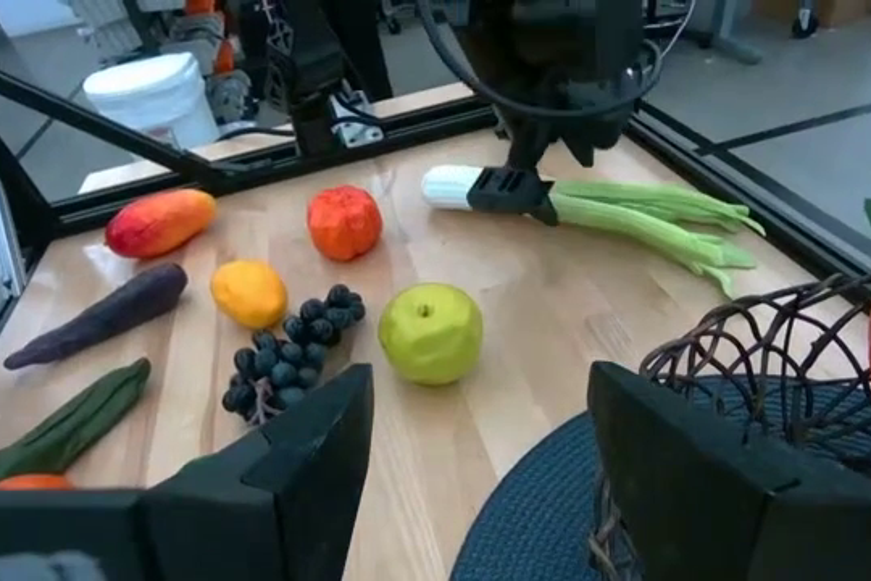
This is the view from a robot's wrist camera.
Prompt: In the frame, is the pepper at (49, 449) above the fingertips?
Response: No.

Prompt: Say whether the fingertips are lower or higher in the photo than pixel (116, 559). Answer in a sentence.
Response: The fingertips are higher in the photo.

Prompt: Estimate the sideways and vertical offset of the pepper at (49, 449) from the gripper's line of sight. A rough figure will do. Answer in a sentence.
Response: Lining up the fingers on the pepper at (49, 449) means moving them 283 millimetres left and 178 millimetres down.

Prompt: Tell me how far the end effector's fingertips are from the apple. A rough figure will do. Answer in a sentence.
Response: The distance separating the apple from the fingertips is 245 millimetres.

